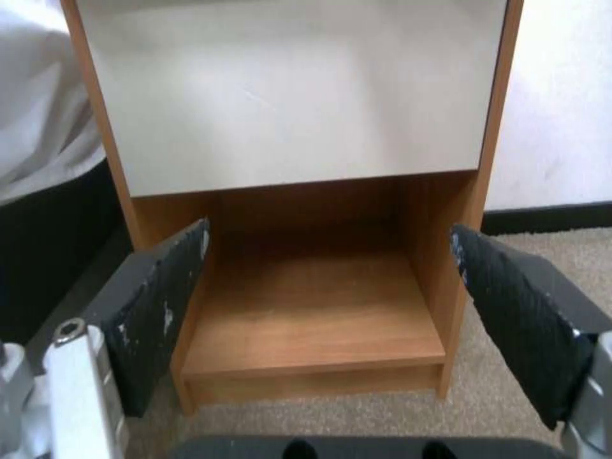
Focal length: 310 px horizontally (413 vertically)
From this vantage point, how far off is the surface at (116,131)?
That's 0.292 m.
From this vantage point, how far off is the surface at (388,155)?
That's 0.304 m.
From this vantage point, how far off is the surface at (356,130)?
That's 0.290 m.
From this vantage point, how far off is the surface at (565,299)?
That's 0.078 m.
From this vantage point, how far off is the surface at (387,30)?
That's 0.258 m.
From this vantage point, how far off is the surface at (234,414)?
That's 0.459 m.
